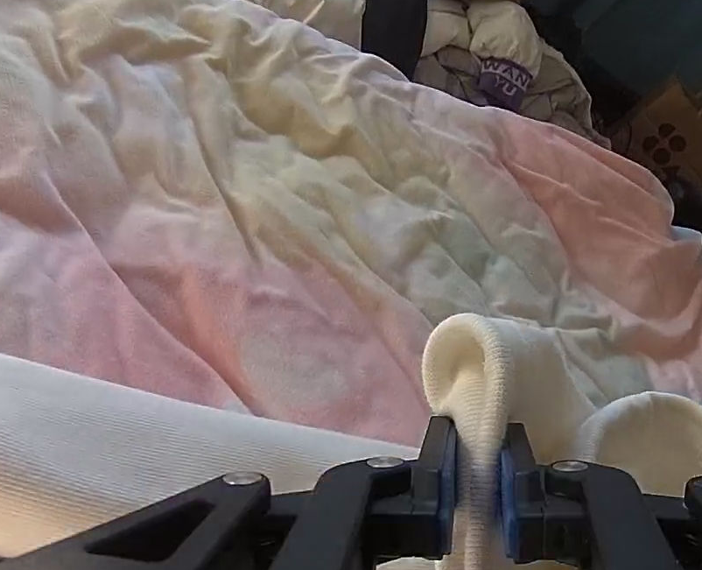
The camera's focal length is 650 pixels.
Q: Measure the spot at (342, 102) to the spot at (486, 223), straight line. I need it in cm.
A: approximately 14.9 cm
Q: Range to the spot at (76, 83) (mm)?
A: approximately 344 mm
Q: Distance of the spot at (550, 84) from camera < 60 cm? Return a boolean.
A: false
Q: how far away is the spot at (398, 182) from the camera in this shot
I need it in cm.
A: approximately 48.7 cm
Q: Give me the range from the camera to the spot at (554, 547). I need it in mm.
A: approximately 95 mm
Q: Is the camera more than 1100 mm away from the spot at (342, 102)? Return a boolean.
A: false
